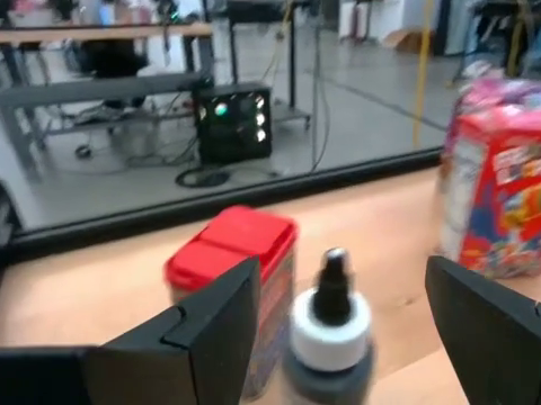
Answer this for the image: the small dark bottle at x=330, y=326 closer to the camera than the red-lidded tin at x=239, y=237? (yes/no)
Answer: Yes
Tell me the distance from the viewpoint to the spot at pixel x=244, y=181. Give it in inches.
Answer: Its depth is about 90.1 in.
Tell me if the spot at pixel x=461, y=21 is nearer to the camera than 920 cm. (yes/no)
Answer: Yes
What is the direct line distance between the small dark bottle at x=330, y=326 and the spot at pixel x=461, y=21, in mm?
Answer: Straight line: 6109 mm.
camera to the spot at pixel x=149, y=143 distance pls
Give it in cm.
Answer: Approximately 286.6 cm.
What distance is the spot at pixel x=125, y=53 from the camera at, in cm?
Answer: About 258.2 cm from the camera.
